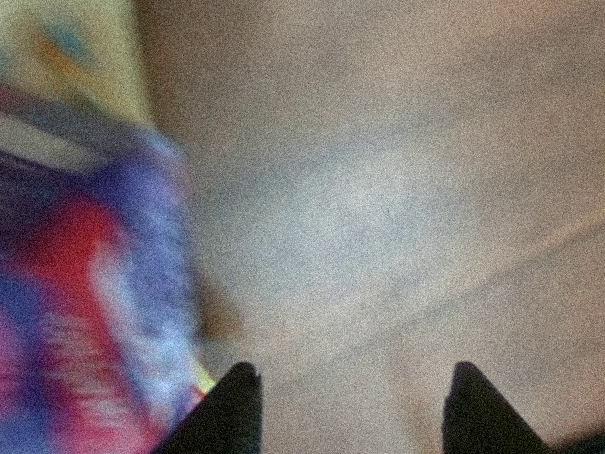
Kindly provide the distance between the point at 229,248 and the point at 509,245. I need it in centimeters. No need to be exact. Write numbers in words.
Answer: fifteen centimetres
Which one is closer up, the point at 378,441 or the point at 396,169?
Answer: the point at 396,169
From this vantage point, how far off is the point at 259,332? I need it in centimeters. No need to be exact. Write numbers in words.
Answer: twenty-nine centimetres
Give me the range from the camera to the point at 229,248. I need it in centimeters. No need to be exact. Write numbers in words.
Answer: twenty-six centimetres
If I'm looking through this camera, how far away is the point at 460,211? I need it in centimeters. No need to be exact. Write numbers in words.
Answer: twenty-six centimetres
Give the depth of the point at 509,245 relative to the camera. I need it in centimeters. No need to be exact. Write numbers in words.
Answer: twenty-eight centimetres
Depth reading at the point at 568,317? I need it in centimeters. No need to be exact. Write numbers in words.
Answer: thirty-one centimetres
